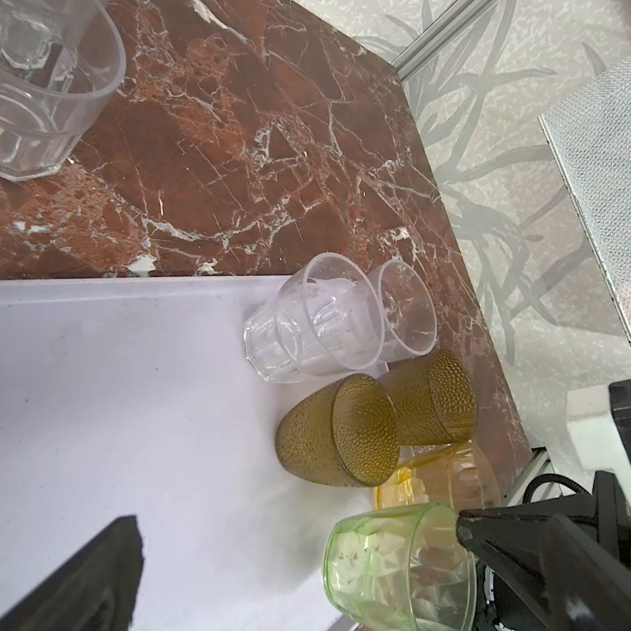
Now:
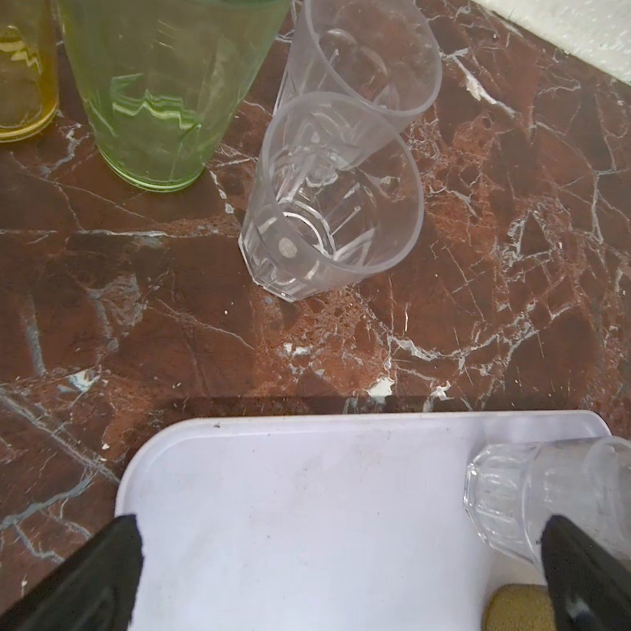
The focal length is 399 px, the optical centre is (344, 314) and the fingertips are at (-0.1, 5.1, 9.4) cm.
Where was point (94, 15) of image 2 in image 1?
out of view
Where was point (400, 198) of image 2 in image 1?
[107, 69]
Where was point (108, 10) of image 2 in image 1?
out of view
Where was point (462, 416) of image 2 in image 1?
[230, 281]
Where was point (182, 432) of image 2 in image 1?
out of view
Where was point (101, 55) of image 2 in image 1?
out of view
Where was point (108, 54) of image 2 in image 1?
out of view
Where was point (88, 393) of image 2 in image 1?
out of view
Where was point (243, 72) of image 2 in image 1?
out of view
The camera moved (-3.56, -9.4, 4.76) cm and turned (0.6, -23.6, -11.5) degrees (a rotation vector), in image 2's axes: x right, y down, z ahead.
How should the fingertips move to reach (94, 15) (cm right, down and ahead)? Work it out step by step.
In image 1: out of view, so can't triangulate
Depth ≈ 12.4 cm
Right of the camera ≈ -7.8 cm
Down from the camera ≈ -8.7 cm
From the fingertips = (right, down, depth) − fingertips = (-7.8, -8.7, 12.4) − (-0.1, 5.1, 9.4) = (-7.7, -13.8, 3.0) cm
If I closed now, would that point be between the fingertips? no
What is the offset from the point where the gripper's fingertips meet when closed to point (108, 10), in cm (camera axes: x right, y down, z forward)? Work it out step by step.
In image 1: out of view, so can't triangulate
Depth ≈ 11.9 cm
Right of the camera ≈ -7.1 cm
Down from the camera ≈ -8.5 cm
From the fingertips = (right, down, depth) − fingertips = (-7.1, -8.5, 11.9) − (-0.1, 5.1, 9.4) = (-7.0, -13.6, 2.5) cm
If I closed now, would that point be between the fingertips? no
